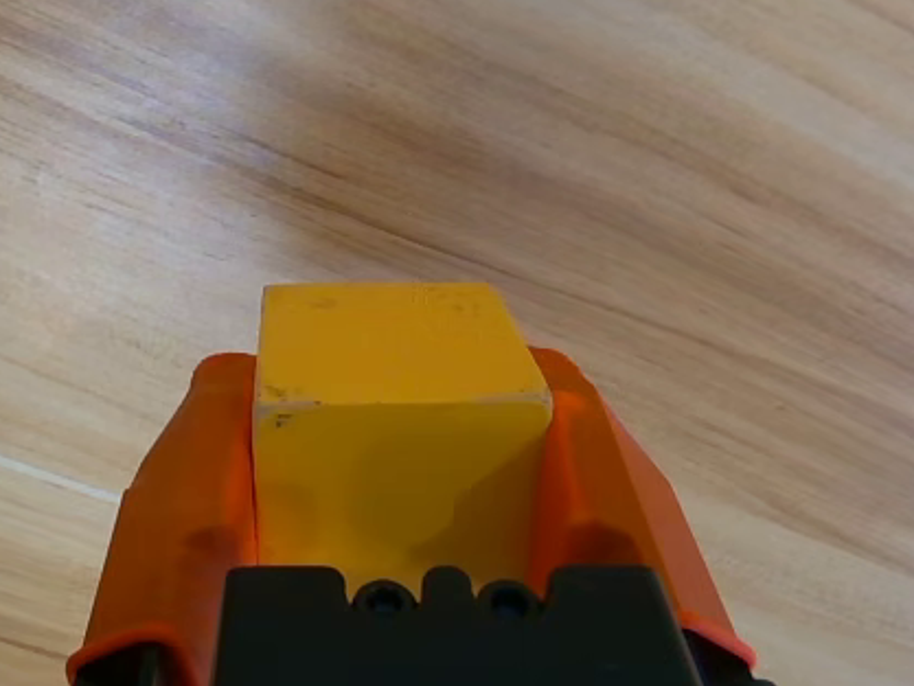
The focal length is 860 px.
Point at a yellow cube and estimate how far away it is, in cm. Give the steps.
Location: (404, 406)
Endpoints: (255, 439), (542, 439)
Apparent span = 542 - 255 = 287 px
True span ≈ 3.9 cm
Distance = focal length * true span / apparent span = 860 * 3.9 / 287 = 11.7 cm
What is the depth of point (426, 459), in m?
0.119
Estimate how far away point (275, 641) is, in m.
0.077
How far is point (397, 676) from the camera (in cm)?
7.3
